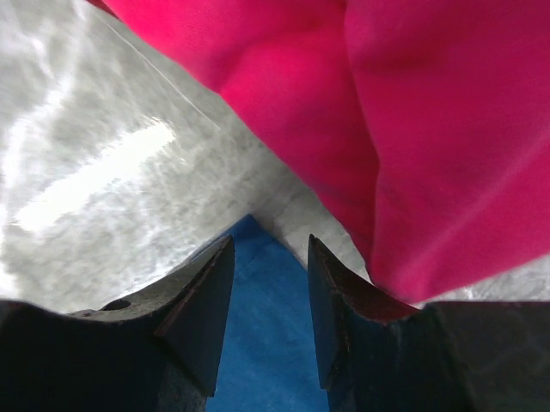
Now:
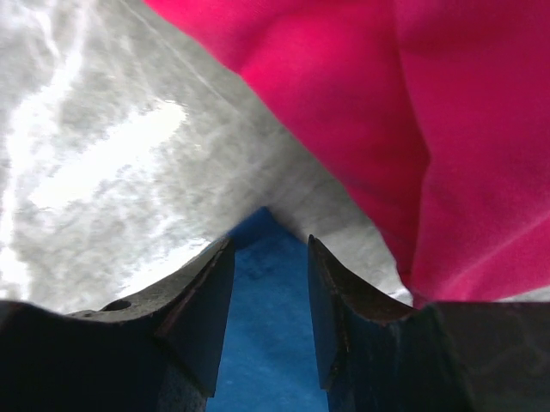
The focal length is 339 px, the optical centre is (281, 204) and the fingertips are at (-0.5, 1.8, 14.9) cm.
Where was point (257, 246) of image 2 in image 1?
[243, 252]
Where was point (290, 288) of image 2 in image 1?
[274, 293]
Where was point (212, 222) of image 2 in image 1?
[197, 232]
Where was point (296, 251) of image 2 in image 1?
[280, 257]
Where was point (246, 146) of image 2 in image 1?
[228, 159]
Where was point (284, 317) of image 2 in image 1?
[269, 321]
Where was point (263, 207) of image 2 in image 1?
[248, 214]
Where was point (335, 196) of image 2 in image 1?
[312, 205]
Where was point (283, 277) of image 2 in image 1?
[267, 282]
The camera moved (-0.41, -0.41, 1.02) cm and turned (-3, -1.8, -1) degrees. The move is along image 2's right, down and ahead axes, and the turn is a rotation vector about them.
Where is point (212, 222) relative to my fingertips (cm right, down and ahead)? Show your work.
Same point in image 1: (197, 232)
Lens distortion: small
With the camera's turn undone = (197, 232) rotated by (3, 1.8, 1) degrees = (208, 213)
Disparity in y = 213 − 222 = -9 px, too small to triangulate
Estimated depth ≈ 15.4 cm
Right of the camera = (x − centre x) × depth ÷ focal length = (212 − 281) × 15.4 ÷ 339 = -3.1 cm
Down from the camera = (y − centre y) × depth ÷ focal length = (222 − 204) × 15.4 ÷ 339 = 0.8 cm
From the fingertips = (right, down, depth) − fingertips = (-3.1, 0.8, 15.4) − (-0.5, 1.8, 14.9) = (-2.6, -1.0, 0.5) cm
Between the fingers? maybe
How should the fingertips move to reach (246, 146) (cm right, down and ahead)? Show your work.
Same point in image 1: (228, 159)
Lens distortion: small
With the camera's turn undone = (228, 159) rotated by (3, 1.8, 1) degrees = (239, 140)
Disparity in x = 239 − 246 = -7 px, too small to triangulate
Estimated depth ≈ 14.2 cm
Right of the camera = (x − centre x) × depth ÷ focal length = (246 − 281) × 14.2 ÷ 339 = -1.5 cm
Down from the camera = (y − centre y) × depth ÷ focal length = (146 − 204) × 14.2 ÷ 339 = -2.4 cm
From the fingertips = (right, down, depth) − fingertips = (-1.5, -2.4, 14.2) − (-0.5, 1.8, 14.9) = (-1.0, -4.2, -0.7) cm
Between the fingers? no
